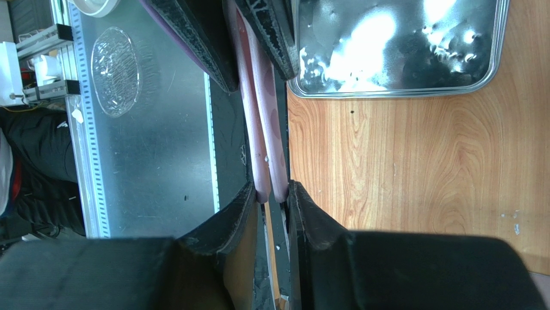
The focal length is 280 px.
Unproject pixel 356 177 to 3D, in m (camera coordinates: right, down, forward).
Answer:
(0.089, 0.025, 0.291)

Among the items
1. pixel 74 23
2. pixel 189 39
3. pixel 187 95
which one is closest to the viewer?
pixel 189 39

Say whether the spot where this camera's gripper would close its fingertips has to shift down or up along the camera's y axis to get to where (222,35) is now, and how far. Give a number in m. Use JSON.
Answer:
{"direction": "up", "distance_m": 0.058}

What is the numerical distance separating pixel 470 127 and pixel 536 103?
1.69 inches

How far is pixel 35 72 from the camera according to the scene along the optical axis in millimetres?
691

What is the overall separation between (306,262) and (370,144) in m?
0.251

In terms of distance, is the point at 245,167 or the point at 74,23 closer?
the point at 245,167

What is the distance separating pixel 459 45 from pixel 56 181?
1.119 meters

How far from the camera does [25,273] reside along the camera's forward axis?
0.105ft

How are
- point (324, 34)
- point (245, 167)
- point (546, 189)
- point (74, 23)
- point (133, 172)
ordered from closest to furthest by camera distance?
point (546, 189) → point (324, 34) → point (245, 167) → point (133, 172) → point (74, 23)

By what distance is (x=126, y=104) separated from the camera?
0.503 metres

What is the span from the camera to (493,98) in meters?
0.219

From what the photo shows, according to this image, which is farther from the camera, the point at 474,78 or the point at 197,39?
the point at 474,78

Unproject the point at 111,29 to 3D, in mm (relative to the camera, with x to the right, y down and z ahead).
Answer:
(-287, -224, 494)

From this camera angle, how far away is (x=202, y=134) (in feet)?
1.322

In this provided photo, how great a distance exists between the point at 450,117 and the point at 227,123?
0.829 ft

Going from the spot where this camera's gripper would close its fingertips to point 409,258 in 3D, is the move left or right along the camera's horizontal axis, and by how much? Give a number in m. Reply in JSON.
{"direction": "right", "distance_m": 0.017}

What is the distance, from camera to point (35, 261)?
33mm

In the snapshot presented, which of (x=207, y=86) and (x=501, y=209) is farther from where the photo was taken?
(x=207, y=86)

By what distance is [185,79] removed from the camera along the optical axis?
407mm

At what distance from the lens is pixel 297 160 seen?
1.074 ft

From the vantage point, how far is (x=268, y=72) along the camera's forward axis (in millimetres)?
100

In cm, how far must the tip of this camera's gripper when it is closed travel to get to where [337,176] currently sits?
16.9

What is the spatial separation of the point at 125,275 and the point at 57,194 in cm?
112.1

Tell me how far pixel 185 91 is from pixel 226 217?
0.356 m

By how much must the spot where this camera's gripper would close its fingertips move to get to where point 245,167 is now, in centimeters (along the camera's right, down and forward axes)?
(-3.3, 0.0, 21.7)

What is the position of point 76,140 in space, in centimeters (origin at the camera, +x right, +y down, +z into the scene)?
(-45.5, -3.2, 64.0)
